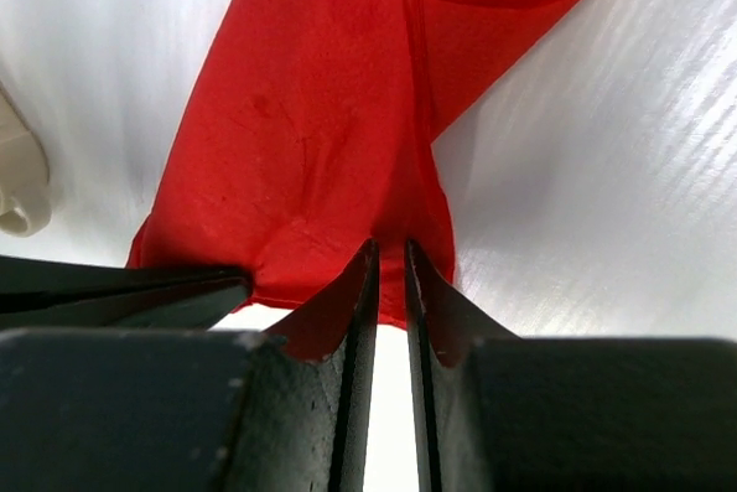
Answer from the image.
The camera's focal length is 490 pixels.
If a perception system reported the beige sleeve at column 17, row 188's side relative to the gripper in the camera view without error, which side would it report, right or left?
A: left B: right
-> A: left
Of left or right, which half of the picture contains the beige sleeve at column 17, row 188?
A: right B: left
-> B: left
